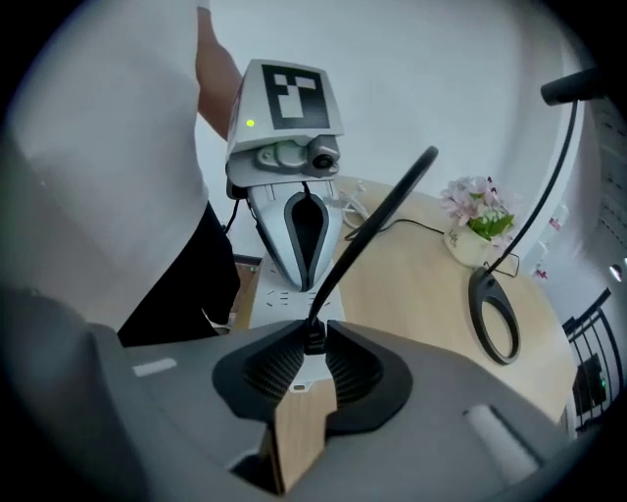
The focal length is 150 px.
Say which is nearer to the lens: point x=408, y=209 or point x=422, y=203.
point x=408, y=209
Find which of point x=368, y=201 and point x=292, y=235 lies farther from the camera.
point x=368, y=201
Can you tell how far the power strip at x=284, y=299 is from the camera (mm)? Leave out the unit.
148
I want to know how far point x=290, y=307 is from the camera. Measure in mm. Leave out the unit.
142
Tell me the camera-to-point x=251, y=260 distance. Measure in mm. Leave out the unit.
1198
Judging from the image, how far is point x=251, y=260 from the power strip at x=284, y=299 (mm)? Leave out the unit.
1167
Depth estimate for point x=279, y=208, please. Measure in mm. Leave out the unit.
125
